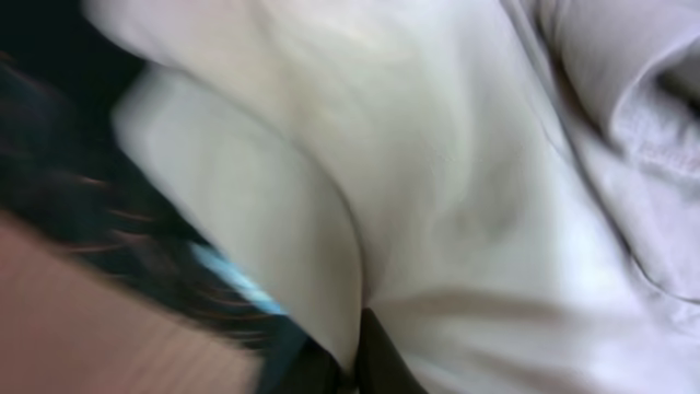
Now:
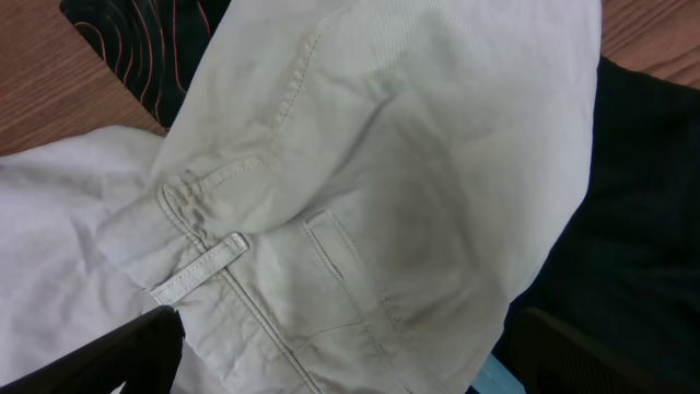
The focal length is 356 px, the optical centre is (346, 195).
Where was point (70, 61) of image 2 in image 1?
out of view
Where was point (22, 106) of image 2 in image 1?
out of view
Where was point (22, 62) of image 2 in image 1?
out of view
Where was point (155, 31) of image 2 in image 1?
out of view
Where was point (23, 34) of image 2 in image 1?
out of view
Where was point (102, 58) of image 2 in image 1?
out of view
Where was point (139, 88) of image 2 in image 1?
out of view
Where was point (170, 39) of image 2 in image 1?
out of view
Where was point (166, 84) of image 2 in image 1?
out of view
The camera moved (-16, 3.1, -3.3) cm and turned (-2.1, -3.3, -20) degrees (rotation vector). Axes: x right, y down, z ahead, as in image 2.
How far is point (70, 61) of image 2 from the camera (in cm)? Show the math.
Match in image 1: out of view, so can't triangulate
Depth by eye ≈ 26.9 cm
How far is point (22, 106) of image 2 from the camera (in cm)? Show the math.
Match in image 1: out of view, so can't triangulate
Depth by eye ≈ 26.8 cm
